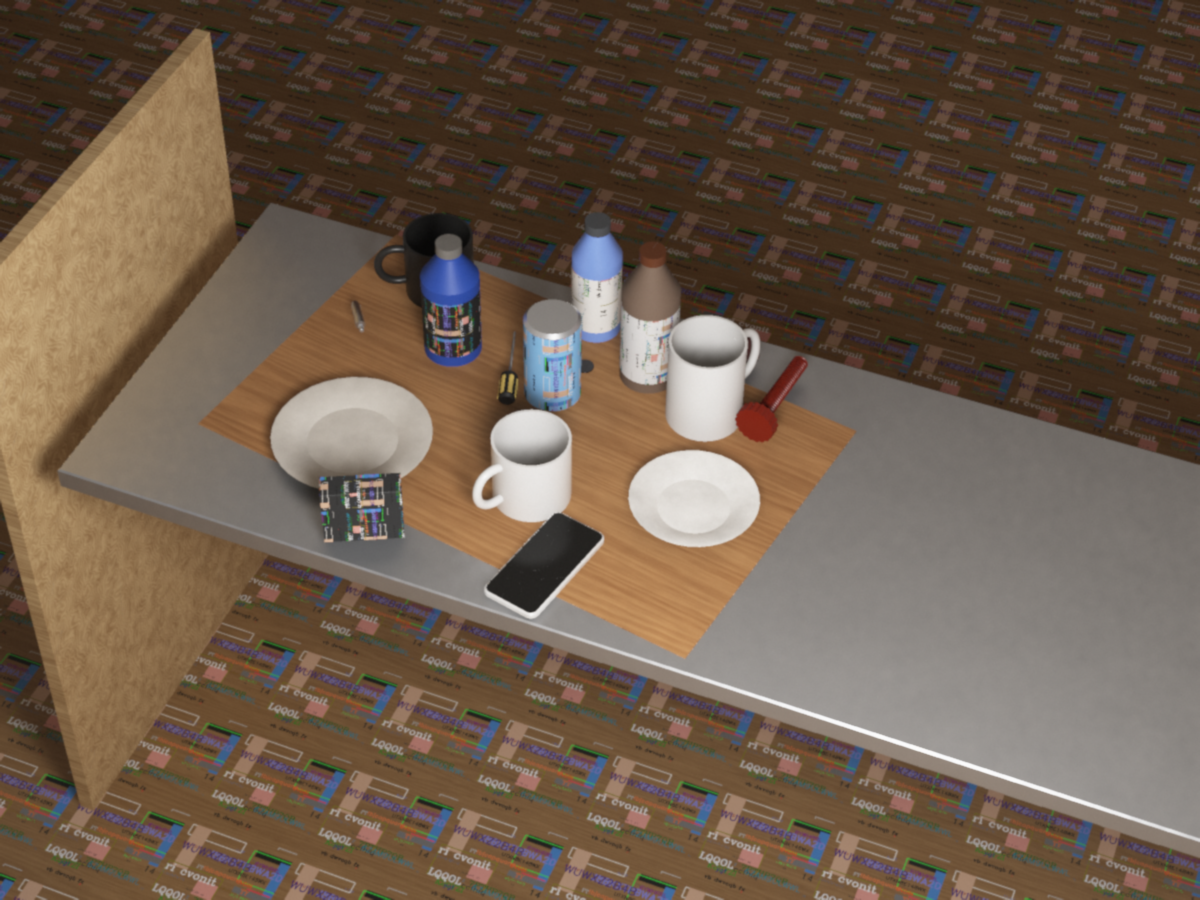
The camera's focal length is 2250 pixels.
Input: Which is the far one, the bottle seen at (648, 321) or the point at (788, 169)?
a. the bottle seen at (648, 321) b. the point at (788, 169)
Output: b
Input: Estimate how far from the lens the plate seen at (351, 430) is.
a. 2.57 meters b. 5.53 meters
Output: a
Input: Judging from the image, how far is the mug seen at (707, 376) from the bottle seen at (648, 321)?
a. 0.04 meters b. 0.10 meters c. 0.06 meters
Output: b
Input: Length of the straight line joining the point at (1064, 455) and the plate seen at (351, 430)?
a. 3.33 meters b. 0.40 meters c. 0.81 meters d. 1.65 meters
Output: c
Input: Using depth, how far is the point at (1017, 806) from the point at (788, 169)?
a. 1.38 meters b. 0.42 meters c. 0.23 meters d. 0.76 meters
Output: a
Input: Depth to the mug seen at (707, 376), please.
a. 2.50 meters b. 4.36 meters
Output: a
